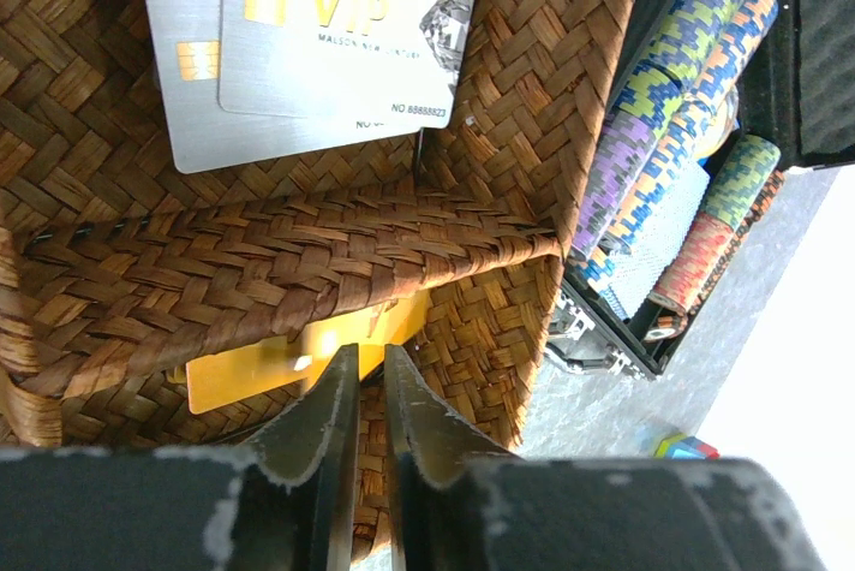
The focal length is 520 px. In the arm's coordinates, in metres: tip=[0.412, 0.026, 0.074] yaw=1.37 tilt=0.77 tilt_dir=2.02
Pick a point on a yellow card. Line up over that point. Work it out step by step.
Yellow card: pixel (258, 368)
Going straight down, the gripper lands at: (267, 281)
Offset right in the image ≈ -0.019 m
Offset up in the image ≈ -0.017 m
Image right, in the arm's axes = (cos(yaw), sin(yaw)) = (cos(1.37), sin(1.37)) = (0.199, 0.980)
Image up, in the arm's axes = (-sin(yaw), cos(yaw)) = (-0.980, 0.199)
Move = offset right × image right + offset up × image up = -0.019 × (0.199, 0.980) + (-0.017) × (-0.980, 0.199) = (0.013, -0.022) m
Target = tip + move = (0.412, 0.026) + (0.013, -0.022) = (0.425, 0.004) m
Distance to move = √(0.013² + (-0.022)²) = 0.026 m
Lined up already (within 0.02 m)? 0.026 ≥ 0.02, so no
